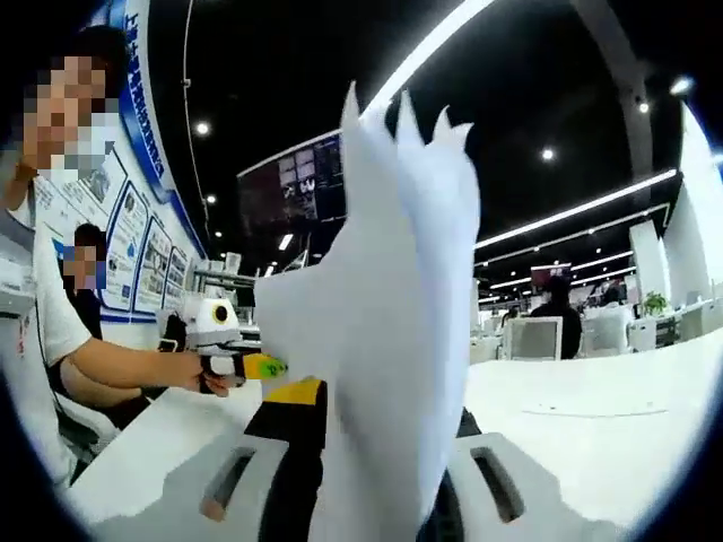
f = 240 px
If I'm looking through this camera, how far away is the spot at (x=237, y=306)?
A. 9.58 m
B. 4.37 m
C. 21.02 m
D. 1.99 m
B
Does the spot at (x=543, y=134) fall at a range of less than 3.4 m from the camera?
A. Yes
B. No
A
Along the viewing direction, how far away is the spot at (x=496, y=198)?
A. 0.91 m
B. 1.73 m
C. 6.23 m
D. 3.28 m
D
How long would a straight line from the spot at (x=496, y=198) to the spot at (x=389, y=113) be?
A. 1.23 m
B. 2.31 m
B
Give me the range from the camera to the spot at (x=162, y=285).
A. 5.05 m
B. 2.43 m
B
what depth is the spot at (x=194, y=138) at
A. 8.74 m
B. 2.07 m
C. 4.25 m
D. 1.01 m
B
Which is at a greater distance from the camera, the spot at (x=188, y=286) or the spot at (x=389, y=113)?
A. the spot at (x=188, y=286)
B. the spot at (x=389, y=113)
A
